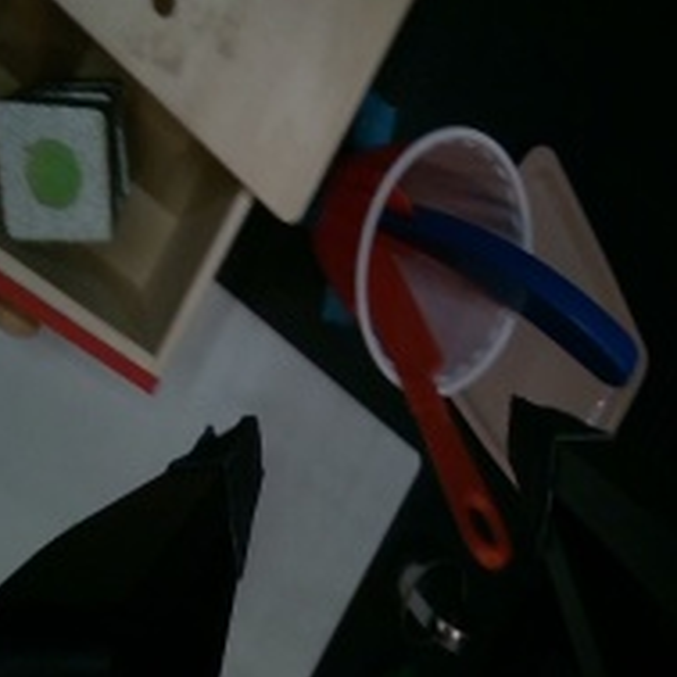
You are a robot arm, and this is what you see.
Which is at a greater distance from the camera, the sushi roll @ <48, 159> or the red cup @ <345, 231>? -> That would be the red cup.
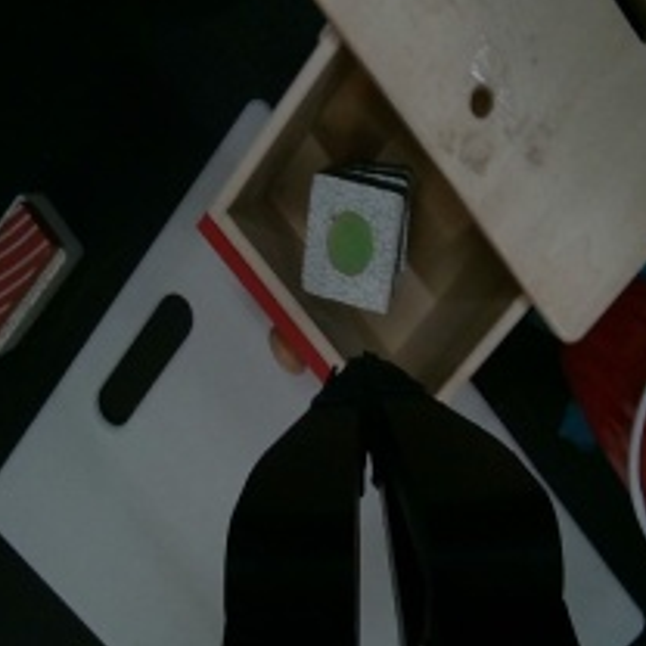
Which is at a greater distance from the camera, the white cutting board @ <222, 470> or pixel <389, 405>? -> That would be the white cutting board @ <222, 470>.
